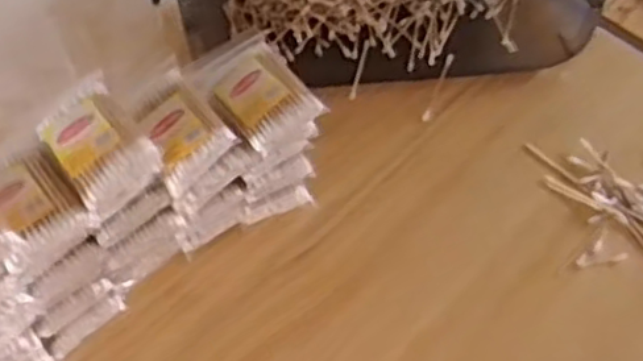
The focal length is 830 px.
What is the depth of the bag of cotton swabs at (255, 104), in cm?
61.6
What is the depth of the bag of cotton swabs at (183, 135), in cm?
58.5
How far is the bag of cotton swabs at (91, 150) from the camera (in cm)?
56.6
